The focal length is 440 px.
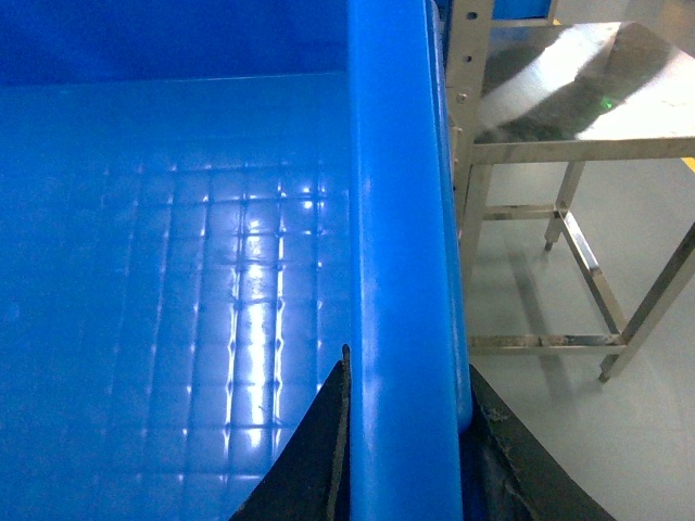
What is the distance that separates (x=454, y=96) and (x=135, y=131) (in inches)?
18.12

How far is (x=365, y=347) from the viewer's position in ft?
0.223

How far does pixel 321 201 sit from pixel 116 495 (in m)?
0.181

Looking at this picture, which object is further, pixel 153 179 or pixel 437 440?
pixel 153 179

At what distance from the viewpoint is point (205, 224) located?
0.246 m

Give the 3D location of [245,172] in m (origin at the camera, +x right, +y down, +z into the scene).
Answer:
(-0.063, -0.057, 0.254)

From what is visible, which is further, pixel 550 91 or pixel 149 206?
pixel 550 91

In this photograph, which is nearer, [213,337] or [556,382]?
[213,337]

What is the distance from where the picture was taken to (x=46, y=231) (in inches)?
10.03

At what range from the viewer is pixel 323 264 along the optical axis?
241 mm

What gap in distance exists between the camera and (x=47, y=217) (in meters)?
0.258

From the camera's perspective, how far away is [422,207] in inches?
2.88

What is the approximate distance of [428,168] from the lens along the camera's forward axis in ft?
0.247

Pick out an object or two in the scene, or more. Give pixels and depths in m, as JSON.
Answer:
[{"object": "bare steel frame table", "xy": [576, 141], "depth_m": 0.763}]

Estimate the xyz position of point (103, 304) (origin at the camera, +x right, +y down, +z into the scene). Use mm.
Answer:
(-136, 18, 236)

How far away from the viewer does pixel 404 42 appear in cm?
8.4

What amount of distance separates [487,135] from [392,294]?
2.566 feet

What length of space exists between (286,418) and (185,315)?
75 millimetres
